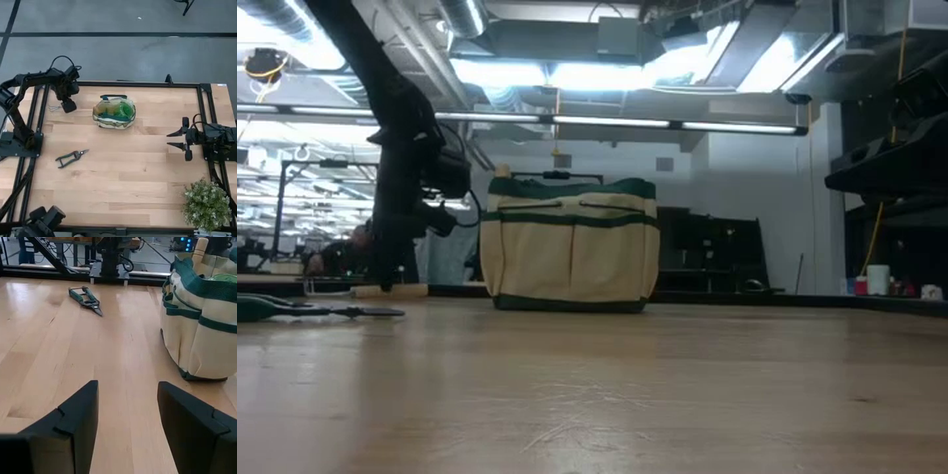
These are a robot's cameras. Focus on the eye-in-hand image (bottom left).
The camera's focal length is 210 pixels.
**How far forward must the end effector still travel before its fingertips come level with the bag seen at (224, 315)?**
Around 14.6 centimetres to go.

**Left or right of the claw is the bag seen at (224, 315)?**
right

